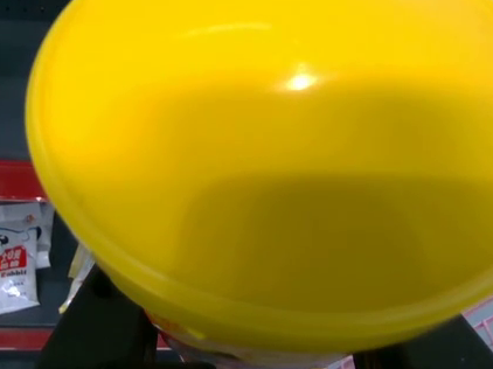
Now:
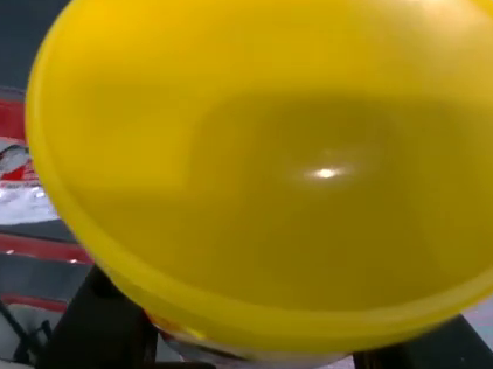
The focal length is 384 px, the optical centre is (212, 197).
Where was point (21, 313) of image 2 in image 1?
out of view
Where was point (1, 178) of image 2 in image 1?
out of view
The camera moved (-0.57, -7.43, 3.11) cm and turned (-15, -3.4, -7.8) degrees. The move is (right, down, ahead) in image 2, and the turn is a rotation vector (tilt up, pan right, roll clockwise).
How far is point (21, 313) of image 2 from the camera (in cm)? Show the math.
Same point in image 1: out of view, so can't triangulate
Estimated depth ~ 105.6 cm
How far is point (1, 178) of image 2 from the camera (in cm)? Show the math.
Same point in image 1: out of view, so can't triangulate
Estimated depth ~ 68.9 cm
